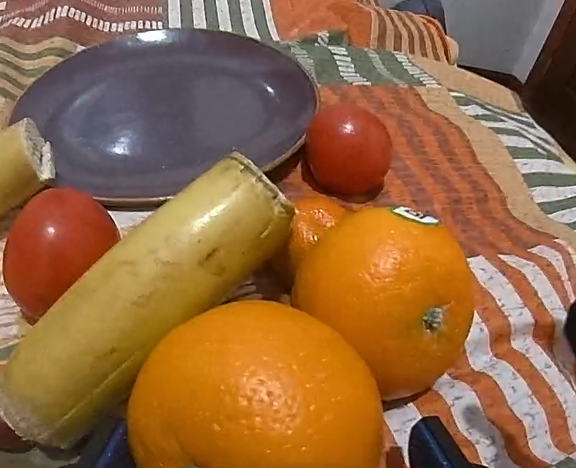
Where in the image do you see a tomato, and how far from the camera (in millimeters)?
[59,248], 136 millimeters

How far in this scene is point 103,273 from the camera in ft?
0.362

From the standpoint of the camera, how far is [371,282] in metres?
0.119

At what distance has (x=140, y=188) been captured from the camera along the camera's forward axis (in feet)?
0.655

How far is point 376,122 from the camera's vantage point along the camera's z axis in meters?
0.217

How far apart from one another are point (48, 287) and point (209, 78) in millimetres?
197

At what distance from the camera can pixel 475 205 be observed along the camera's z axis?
0.778 feet

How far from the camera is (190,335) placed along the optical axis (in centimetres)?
9.4

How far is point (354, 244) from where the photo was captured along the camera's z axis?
0.125 meters

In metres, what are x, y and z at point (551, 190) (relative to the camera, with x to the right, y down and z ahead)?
(0.193, -0.040, 0.277)

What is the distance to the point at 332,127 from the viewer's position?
207 millimetres

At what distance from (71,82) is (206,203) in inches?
8.23

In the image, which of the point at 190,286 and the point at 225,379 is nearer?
the point at 225,379

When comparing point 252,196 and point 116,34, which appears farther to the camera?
point 116,34

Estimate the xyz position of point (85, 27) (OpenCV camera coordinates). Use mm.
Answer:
(-178, -196, 332)

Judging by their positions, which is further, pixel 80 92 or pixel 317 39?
pixel 317 39

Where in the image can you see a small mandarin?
(315, 221)

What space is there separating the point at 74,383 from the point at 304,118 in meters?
0.190
